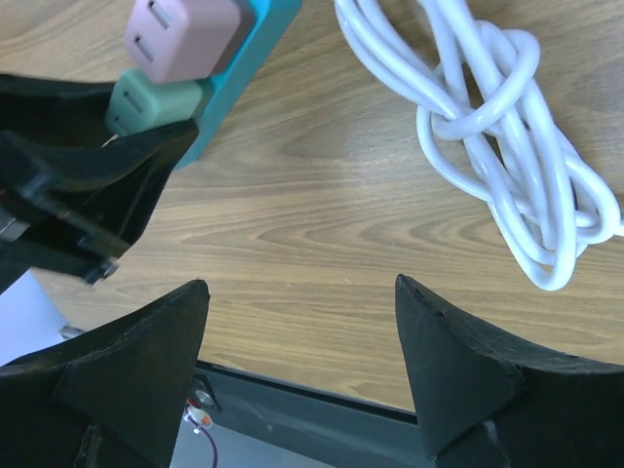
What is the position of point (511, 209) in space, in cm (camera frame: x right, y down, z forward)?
(8.6, -1.2, 16.6)

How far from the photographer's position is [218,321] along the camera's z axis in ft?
1.362

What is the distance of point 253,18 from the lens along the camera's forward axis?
0.176 meters

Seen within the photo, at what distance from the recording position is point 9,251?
130 mm

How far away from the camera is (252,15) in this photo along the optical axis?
175 mm

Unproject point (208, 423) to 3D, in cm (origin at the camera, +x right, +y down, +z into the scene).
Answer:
(-16.5, 29.2, 59.9)

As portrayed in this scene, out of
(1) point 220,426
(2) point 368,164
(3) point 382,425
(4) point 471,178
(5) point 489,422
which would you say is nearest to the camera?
(5) point 489,422

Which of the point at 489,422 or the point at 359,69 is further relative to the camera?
the point at 359,69

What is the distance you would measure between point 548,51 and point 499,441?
0.163 m

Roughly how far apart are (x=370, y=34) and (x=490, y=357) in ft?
0.446

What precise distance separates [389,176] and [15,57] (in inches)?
13.60

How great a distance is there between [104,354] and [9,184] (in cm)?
8.0

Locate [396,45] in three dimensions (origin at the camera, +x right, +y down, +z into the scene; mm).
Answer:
(35, -80, 160)

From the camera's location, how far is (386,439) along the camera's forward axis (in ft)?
1.260

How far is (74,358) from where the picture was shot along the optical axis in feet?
0.255

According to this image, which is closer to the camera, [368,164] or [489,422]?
[489,422]

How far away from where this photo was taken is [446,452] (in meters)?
0.094

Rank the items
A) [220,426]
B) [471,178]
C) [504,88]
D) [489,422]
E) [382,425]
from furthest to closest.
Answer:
1. [220,426]
2. [382,425]
3. [471,178]
4. [504,88]
5. [489,422]

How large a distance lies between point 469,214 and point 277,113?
0.429 feet

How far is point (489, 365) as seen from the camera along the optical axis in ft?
0.231

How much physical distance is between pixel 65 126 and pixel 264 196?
13.4cm

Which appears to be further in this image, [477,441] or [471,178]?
[471,178]

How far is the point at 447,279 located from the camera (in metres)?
0.249
